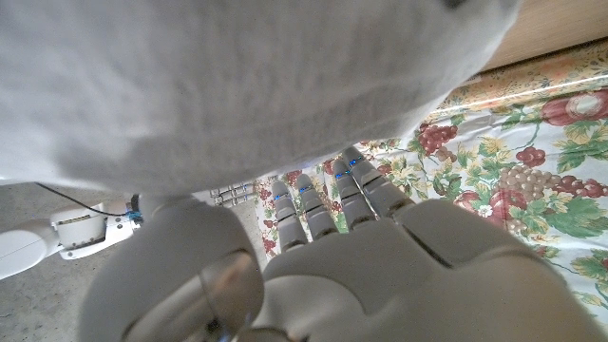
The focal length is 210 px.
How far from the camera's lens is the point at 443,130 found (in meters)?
0.57

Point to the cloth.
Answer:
[237,85]

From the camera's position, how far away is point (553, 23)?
0.15 meters

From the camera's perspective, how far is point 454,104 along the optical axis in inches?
9.92

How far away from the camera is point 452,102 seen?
25.2cm

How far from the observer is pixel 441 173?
592 mm

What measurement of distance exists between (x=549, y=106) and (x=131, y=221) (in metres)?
0.81

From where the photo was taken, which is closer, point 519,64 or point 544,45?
point 544,45

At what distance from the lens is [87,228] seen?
1.022 feet

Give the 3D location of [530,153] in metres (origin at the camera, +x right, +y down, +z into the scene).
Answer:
(0.490, -0.056, 0.455)

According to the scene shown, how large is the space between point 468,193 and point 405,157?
0.19 m

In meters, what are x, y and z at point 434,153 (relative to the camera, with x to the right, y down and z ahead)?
(0.369, -0.073, 0.598)

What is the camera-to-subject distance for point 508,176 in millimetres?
483

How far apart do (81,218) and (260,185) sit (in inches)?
33.04

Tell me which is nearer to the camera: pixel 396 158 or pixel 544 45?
pixel 544 45

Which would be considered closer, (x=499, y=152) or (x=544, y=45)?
(x=544, y=45)

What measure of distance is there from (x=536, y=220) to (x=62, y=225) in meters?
0.89

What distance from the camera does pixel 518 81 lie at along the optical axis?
0.693 ft
